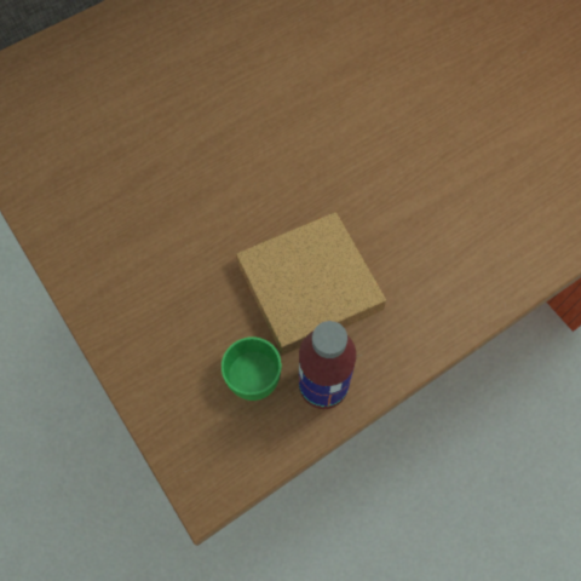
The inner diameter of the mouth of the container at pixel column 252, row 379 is 0.057 metres.
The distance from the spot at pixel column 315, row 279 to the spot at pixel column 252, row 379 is 0.128 metres.
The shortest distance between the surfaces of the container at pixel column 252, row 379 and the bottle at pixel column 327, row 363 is 0.019 metres.
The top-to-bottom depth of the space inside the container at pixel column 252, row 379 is 0.034 metres.
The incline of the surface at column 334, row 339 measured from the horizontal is 0°.
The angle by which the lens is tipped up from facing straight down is 23°.
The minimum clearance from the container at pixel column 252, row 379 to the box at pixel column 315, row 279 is 0.008 metres.
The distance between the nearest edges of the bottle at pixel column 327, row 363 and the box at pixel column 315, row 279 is 0.022 metres.
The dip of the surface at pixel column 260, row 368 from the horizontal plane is 0°.
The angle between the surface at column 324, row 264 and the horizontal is 0°.
